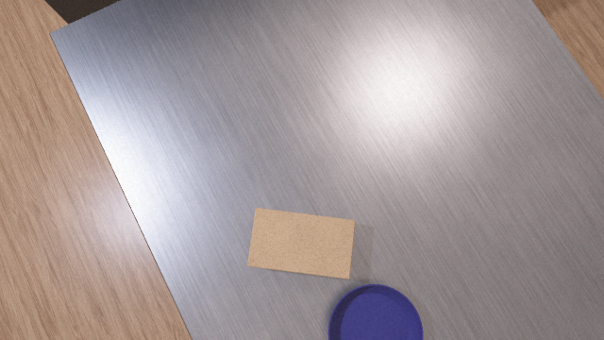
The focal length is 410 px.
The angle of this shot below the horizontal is 79 degrees.
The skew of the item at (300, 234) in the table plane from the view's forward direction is 86 degrees.
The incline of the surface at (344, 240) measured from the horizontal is 0 degrees.
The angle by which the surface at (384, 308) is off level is 0 degrees.
